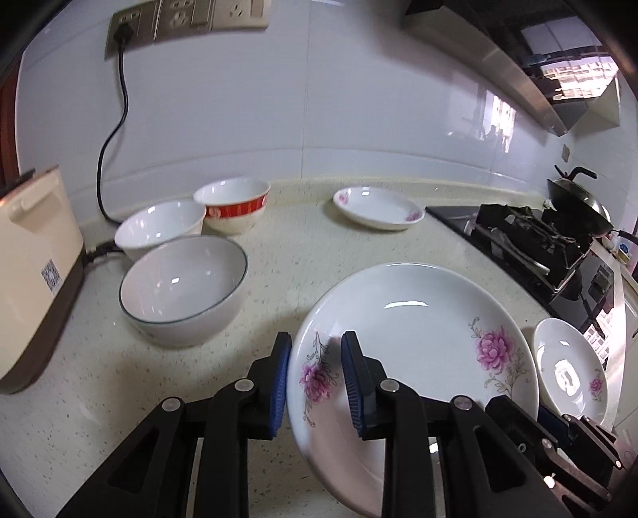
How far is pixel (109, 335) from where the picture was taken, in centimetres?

17.0 centimetres

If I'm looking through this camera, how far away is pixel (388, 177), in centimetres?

45.8 centimetres

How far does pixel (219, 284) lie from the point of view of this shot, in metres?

0.222 metres

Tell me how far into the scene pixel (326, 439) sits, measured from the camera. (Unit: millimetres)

91 millimetres

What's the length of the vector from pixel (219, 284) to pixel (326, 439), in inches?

6.9 inches

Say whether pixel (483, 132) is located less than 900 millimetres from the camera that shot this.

Yes

